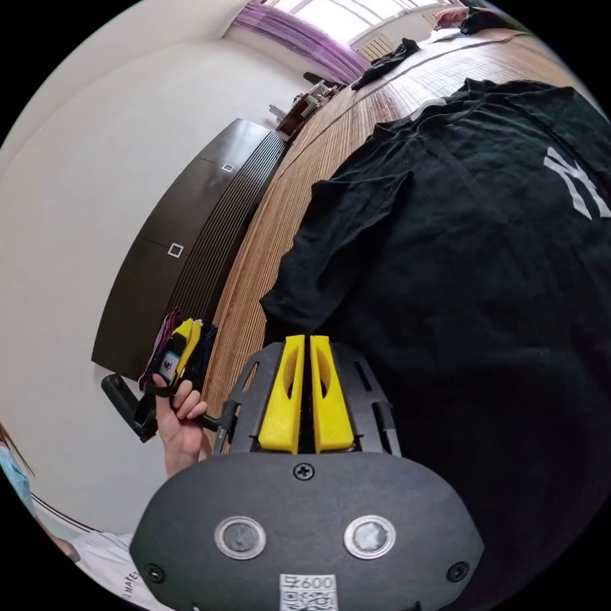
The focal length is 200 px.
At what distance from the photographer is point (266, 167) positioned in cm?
187.4

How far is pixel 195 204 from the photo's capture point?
1450mm

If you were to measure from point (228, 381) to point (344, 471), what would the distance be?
0.605 m

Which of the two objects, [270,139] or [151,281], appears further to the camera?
[270,139]

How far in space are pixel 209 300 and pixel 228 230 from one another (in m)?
0.640

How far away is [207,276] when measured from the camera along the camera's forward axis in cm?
146.8

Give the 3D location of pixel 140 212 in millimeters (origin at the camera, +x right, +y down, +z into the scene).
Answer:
(-1389, -797, 1209)

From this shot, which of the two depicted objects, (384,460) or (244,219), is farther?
(244,219)

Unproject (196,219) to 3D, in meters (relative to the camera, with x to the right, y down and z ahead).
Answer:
(-0.928, -0.746, 1.451)

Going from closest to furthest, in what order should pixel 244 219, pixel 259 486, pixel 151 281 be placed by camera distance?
pixel 259 486
pixel 151 281
pixel 244 219

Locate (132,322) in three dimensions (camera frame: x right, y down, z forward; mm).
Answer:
(-1299, 113, 1137)

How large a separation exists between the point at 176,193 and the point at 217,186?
15.47 inches

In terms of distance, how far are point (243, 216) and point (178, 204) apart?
0.601m

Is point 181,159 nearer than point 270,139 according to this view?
Yes

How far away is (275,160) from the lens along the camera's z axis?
1.951 m

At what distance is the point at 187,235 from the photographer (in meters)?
1.404

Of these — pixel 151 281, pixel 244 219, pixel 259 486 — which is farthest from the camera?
pixel 244 219

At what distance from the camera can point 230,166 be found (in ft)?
5.422

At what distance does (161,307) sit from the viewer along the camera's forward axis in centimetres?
127.1

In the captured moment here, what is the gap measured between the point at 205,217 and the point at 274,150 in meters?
1.322

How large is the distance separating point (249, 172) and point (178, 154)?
2.561 ft

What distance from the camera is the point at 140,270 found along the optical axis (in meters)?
1.193

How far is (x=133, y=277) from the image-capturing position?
3.807 feet
